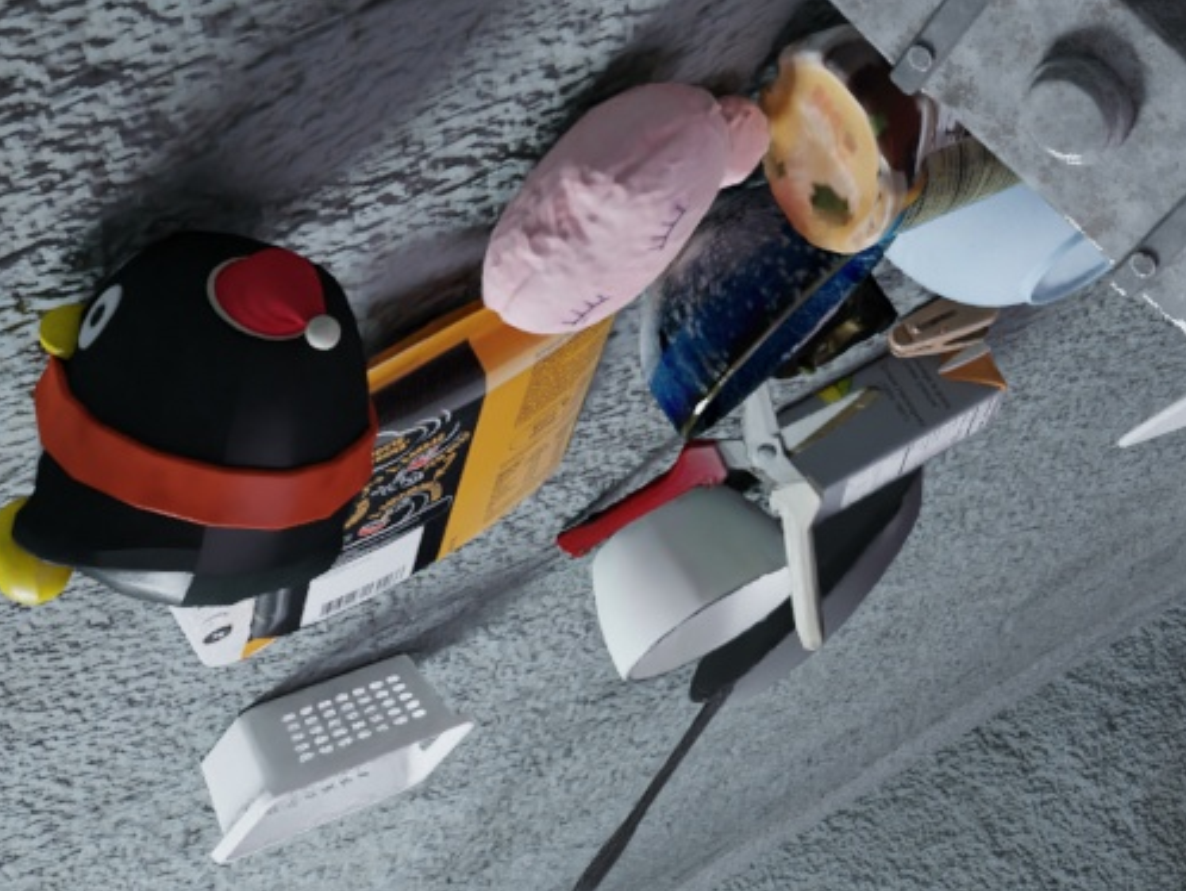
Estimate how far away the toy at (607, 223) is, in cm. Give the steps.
Edge pixels: (710, 92), (504, 323)
Physical size: about 10.3 cm
Size in pixels = sqrt((710 - 504)^2 + (323 - 92)^2) = 310 px
Focal length: about 2190 px
Distance from the camera = focal length * physical size / size in pixels = 2190 * 10.3 / 310 = 72.8 cm
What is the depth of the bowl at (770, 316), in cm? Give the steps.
Edge pixels: (664, 417), (891, 241)
Physical size: about 10.7 cm
Size in pixels = sqrt((891 - 664)^2 + (417 - 241)^2) = 287 px
Distance from the camera = focal length * physical size / size in pixels = 2190 * 10.7 / 287 = 81.6 cm
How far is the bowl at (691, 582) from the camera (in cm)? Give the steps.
Edge pixels: (599, 629), (780, 527)
Physical size: about 11.2 cm
Size in pixels = sqrt((780 - 599)^2 + (629 - 527)^2) = 208 px
Distance from the camera = focal length * physical size / size in pixels = 2190 * 11.2 / 208 = 117.9 cm
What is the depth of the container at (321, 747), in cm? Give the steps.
Edge pixels: (215, 818), (466, 716)
Physical size: about 13.6 cm
Size in pixels = sqrt((466 - 215)^2 + (818 - 716)^2) = 271 px
Distance from the camera = focal length * physical size / size in pixels = 2190 * 13.6 / 271 = 109.9 cm
